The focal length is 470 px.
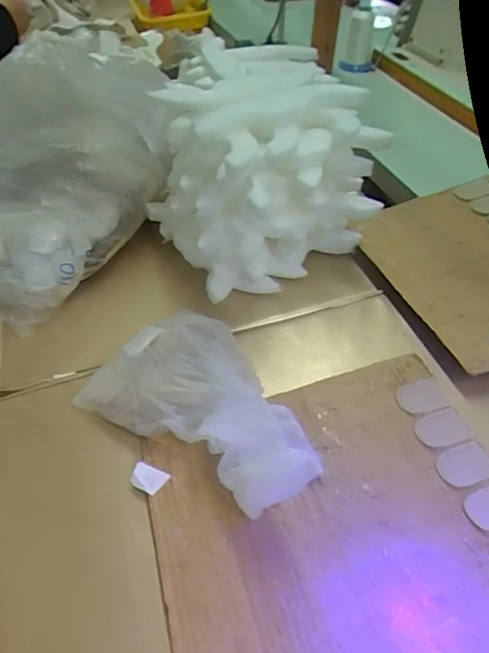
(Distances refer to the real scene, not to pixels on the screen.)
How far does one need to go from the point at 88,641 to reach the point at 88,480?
0.118 m

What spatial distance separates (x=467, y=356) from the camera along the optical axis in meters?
0.458

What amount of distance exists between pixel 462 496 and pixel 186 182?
409 millimetres

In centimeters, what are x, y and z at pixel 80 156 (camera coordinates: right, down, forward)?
(-18.3, -18.9, 52.1)

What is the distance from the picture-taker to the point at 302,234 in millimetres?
522

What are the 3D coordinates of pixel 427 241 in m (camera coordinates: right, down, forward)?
(0.226, -0.105, 0.577)

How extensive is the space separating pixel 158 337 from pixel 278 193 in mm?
198

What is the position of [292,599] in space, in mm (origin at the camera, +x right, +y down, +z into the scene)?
(34, 196, 335)

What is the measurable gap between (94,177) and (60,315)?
164 millimetres

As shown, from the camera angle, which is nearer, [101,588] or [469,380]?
[101,588]

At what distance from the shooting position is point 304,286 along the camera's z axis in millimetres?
564

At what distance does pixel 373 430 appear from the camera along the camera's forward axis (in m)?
0.425

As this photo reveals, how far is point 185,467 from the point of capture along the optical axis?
402mm

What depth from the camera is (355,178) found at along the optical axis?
540 millimetres

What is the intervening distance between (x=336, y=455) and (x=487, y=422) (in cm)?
15.3

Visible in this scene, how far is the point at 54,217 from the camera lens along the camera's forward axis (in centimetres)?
51.4

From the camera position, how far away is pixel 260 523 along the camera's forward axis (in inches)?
14.61

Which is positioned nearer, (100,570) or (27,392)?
(100,570)

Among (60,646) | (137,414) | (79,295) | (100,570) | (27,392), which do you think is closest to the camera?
(60,646)

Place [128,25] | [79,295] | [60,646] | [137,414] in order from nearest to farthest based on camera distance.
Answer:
[60,646], [137,414], [79,295], [128,25]

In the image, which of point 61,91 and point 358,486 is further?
point 61,91

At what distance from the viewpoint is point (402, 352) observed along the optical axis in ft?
1.577

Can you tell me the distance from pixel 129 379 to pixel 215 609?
0.201 m
